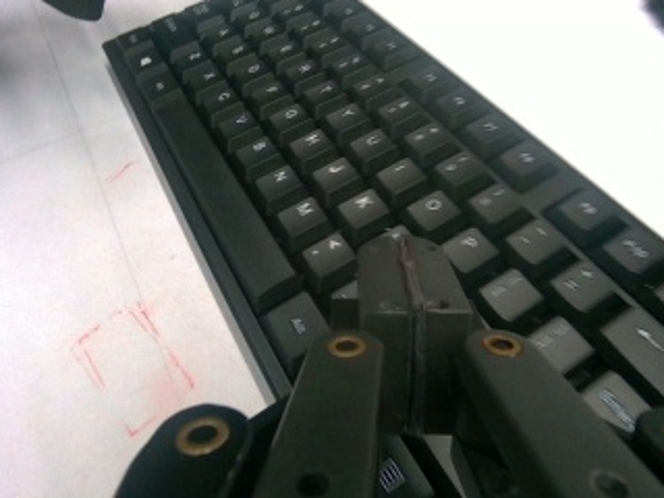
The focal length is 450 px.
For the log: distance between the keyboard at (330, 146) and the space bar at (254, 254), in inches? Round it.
2 inches
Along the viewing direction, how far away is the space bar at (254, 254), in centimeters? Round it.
15 centimeters
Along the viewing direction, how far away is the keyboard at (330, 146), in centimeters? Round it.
17 centimeters
